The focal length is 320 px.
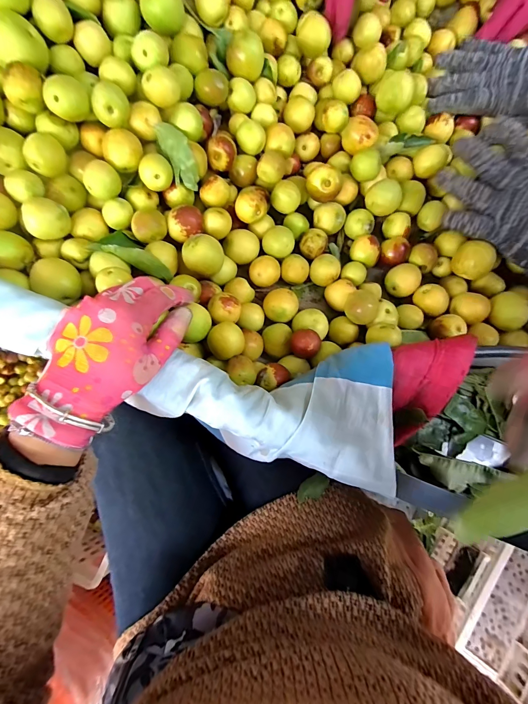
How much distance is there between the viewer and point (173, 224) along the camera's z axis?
332 millimetres

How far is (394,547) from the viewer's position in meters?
0.386

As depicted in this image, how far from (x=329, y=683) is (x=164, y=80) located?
496mm

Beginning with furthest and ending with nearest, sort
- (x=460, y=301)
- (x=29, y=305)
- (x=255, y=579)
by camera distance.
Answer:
(x=460, y=301), (x=255, y=579), (x=29, y=305)

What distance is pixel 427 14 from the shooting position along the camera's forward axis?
47.1cm

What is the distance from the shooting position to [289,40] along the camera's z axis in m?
0.397

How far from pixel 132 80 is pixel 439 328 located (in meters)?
0.401

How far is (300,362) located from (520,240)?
0.885 feet

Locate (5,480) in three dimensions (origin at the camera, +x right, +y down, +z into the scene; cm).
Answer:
(-16.3, 8.2, 20.6)

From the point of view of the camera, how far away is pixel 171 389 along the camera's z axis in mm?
271

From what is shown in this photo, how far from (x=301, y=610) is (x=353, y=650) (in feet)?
0.208

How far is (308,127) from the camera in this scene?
0.401 meters

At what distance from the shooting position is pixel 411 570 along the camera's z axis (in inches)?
14.14

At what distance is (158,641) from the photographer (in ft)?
1.016

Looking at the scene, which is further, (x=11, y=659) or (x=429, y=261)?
(x=429, y=261)

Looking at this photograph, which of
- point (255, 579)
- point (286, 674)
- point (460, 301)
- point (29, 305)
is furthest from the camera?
point (460, 301)

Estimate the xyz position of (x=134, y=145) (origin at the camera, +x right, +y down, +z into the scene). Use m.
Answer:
(-0.128, -0.203, 0.319)

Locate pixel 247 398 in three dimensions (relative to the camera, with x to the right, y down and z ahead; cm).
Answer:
(-1.4, 3.7, 26.2)

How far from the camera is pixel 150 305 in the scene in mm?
252

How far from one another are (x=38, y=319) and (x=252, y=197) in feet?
0.773

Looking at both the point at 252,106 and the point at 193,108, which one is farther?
the point at 252,106

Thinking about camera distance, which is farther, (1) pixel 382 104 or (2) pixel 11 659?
(1) pixel 382 104

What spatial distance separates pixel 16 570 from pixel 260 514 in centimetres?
24.3
